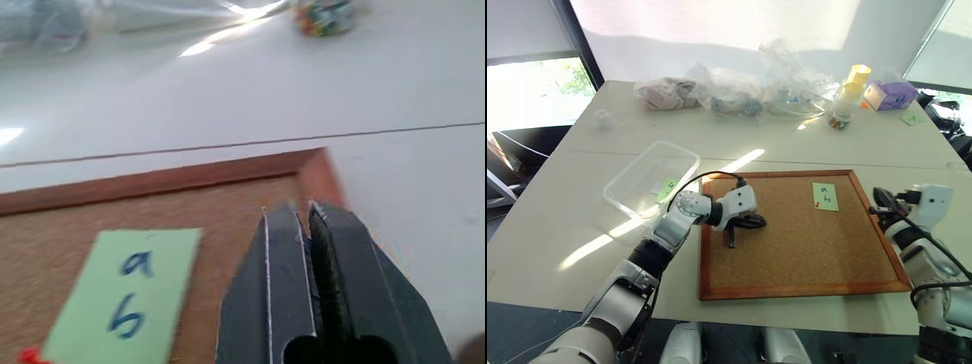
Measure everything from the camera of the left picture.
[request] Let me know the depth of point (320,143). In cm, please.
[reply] 26.2 cm
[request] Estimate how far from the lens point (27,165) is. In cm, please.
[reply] 28.6 cm
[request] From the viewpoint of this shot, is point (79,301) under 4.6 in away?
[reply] No
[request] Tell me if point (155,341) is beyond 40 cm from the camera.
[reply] No
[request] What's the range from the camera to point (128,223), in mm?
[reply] 209 mm
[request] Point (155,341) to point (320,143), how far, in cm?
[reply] 16.1 cm
